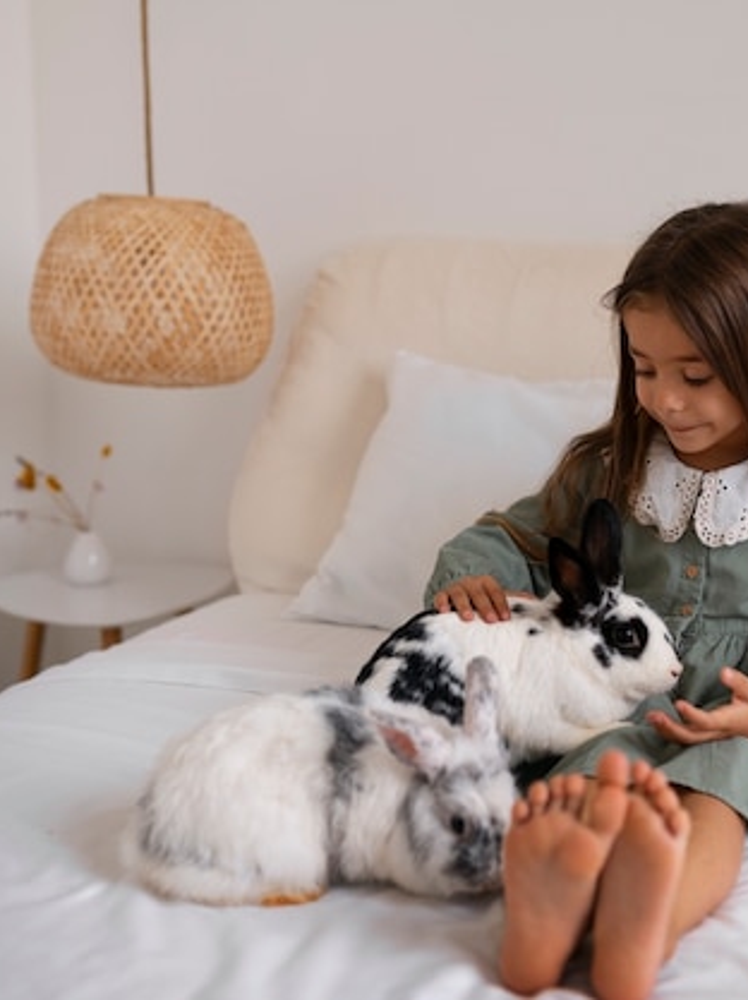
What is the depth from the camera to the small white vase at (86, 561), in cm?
214.5
